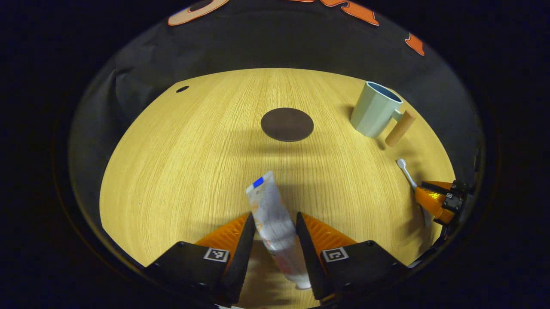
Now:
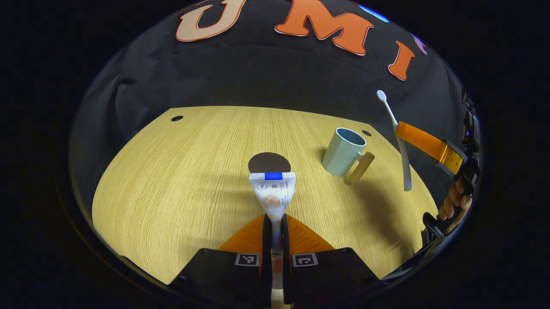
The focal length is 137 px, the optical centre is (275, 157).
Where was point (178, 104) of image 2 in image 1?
[183, 77]
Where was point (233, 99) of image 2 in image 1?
[241, 62]
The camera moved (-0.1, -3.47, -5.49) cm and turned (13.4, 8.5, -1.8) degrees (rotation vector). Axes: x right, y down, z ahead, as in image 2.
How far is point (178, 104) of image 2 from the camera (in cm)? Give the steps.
Same point in image 1: (183, 77)
Lens distortion: too large to triangulate
Estimated depth ≈ 45.4 cm
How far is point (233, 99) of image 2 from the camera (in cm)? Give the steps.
Same point in image 1: (241, 62)
Lens distortion: too large to triangulate
Estimated depth ≈ 49.3 cm
